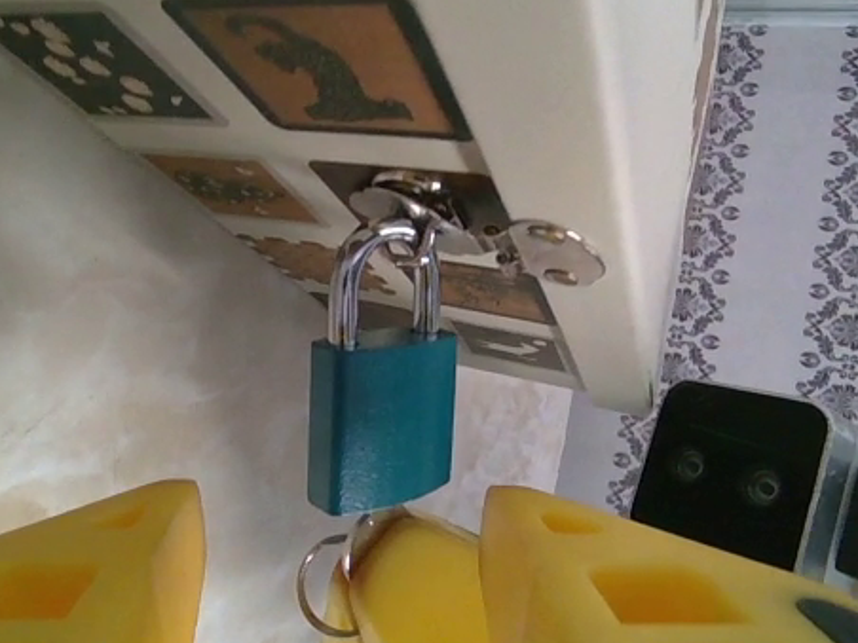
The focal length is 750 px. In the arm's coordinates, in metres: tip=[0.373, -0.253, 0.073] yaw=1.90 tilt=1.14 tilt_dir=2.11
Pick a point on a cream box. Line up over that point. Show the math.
Cream box: pixel (541, 18)
Going straight down, the gripper lands at: (14, 421)
Gap right in the image ≈ -0.008 m (as if seen from straight overhead; perspective puts the point's pixel right of the landing spot)
Gap up in the image ≈ 0.060 m
Image right, in the arm's axes = (cos(yaw), sin(yaw)) = (cos(1.90), sin(1.90)) = (-0.323, 0.946)
Image up, in the arm's axes = (-sin(yaw), cos(yaw)) = (-0.946, -0.323)
Move = gap right × image right + gap up × image up = -0.008 × (-0.323, 0.946) + 0.060 × (-0.946, -0.323) = (-0.054, -0.027) m
Goal = tip + move = (0.373, -0.253) + (-0.054, -0.027) = (0.319, -0.280) m
Distance to move = √((-0.054)² + (-0.027)²) = 0.060 m
Lined up already (within 0.02 m)? 0.060 ≥ 0.02, so no
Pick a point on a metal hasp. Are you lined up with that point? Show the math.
Metal hasp: pixel (541, 249)
Going straight down, the gripper lands at: (14, 421)
Gap right in the image ≈ 0.033 m
Gap up in the image ≈ 0.030 m
Image right, in the arm's axes = (cos(yaw), sin(yaw)) = (cos(1.90), sin(1.90)) = (-0.323, 0.946)
Image up, in the arm's axes = (-sin(yaw), cos(yaw)) = (-0.946, -0.323)
Move = gap right × image right + gap up × image up = 0.033 × (-0.323, 0.946) + 0.030 × (-0.946, -0.323) = (-0.039, 0.022) m
Goal = tip + move = (0.373, -0.253) + (-0.039, 0.022) = (0.334, -0.231) m
Distance to move = √((-0.039)² + 0.022²) = 0.045 m
Lined up (within 0.02 m)? 0.045 ≥ 0.02, so no
